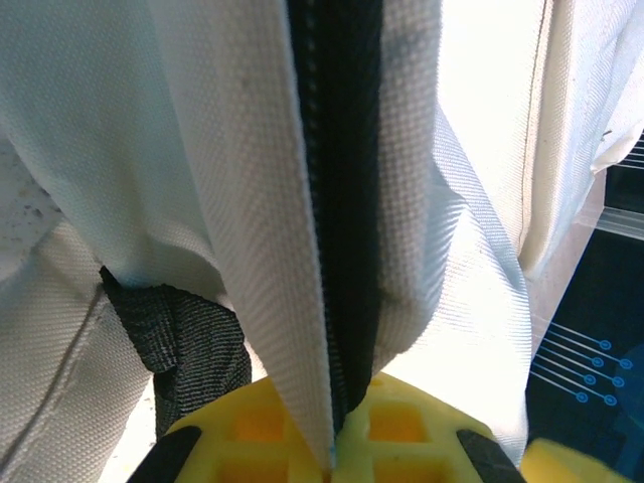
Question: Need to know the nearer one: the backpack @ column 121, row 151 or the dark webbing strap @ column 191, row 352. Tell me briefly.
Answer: The backpack, by the look of it.

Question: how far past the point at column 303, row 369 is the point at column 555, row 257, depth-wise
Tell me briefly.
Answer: About 56.1 cm.

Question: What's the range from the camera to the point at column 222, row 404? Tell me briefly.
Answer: Approximately 7.0 cm.

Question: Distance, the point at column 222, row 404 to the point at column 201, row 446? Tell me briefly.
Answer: Around 1.2 cm.

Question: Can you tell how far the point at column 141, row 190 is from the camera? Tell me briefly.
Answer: Looks like 10.6 cm.

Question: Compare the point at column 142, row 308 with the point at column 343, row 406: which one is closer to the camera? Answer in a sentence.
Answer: The point at column 343, row 406 is nearer.

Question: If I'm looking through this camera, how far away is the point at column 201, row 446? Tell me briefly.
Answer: Roughly 5.8 cm from the viewpoint.

